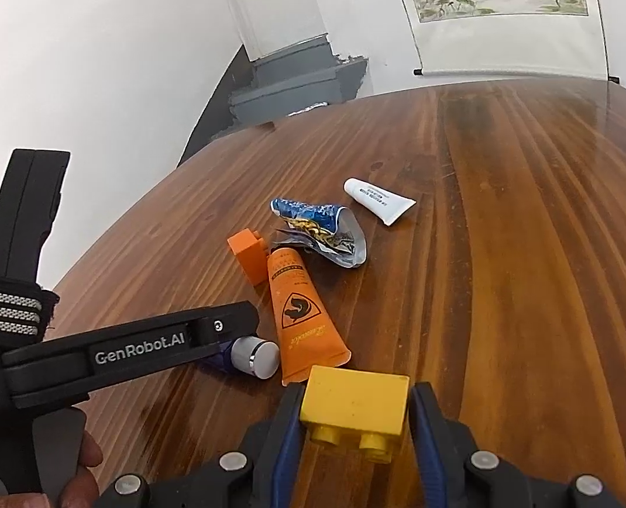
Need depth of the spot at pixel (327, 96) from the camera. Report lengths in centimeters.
150.1 centimeters
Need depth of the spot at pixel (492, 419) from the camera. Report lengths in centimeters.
12.5 centimeters
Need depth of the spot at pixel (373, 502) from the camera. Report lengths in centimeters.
11.5 centimeters
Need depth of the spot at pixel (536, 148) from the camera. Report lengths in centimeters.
30.9 centimeters
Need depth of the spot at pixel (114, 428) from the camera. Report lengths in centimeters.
19.7 centimeters
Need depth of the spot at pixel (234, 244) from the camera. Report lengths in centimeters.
26.6 centimeters
